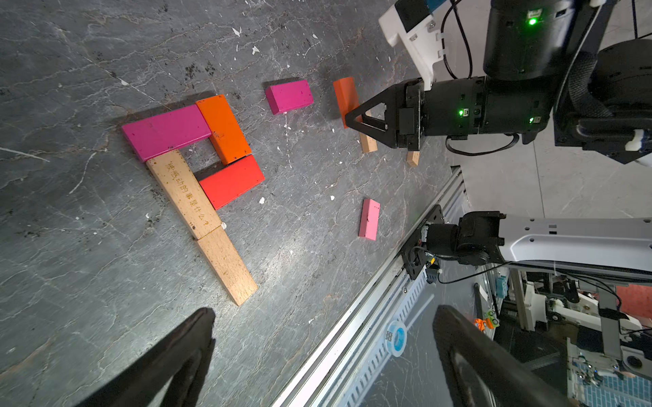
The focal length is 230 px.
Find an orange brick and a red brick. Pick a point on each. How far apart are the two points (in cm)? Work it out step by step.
Orange brick: at (224, 128), depth ≈ 22.3 cm
Red brick: at (231, 181), depth ≈ 22.3 cm
Gap in the image plane ≈ 4.9 cm
Depth gap = 22.3 − 22.3 = 0.0 cm
Straight-line distance = √(gap in the image plane² + depth gap²) = √(4.9² + 0.0²) = 4.9 cm
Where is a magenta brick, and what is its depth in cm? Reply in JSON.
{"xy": [165, 132], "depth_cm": 19.1}
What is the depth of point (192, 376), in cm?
8.2
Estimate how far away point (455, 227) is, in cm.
45.2
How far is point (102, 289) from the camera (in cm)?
17.1
